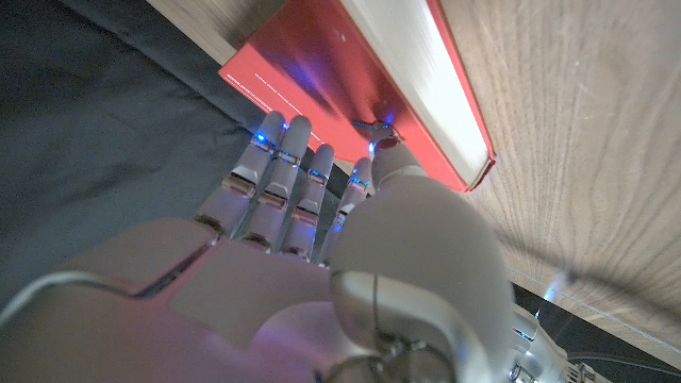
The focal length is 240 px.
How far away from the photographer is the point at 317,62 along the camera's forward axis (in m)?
0.133

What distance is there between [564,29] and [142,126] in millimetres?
463

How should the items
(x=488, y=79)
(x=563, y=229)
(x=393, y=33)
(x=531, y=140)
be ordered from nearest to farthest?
(x=393, y=33)
(x=488, y=79)
(x=531, y=140)
(x=563, y=229)

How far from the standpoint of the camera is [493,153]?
0.177 metres

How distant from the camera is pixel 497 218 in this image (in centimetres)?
30.1

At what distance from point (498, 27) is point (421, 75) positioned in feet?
0.108

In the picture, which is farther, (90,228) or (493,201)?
(90,228)

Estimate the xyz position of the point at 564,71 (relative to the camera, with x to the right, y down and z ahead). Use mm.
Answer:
(97, -49, 100)

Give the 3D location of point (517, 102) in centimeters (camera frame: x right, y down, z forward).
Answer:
(9.8, -4.7, 12.7)

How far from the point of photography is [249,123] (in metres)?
0.459

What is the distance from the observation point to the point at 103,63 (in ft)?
1.004

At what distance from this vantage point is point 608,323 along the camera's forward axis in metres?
0.477

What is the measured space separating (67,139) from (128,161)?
64 mm

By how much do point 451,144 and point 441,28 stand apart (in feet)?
0.197

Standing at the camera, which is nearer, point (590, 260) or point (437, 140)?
point (437, 140)

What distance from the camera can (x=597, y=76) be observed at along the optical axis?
3.73 inches

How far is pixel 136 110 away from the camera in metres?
0.344

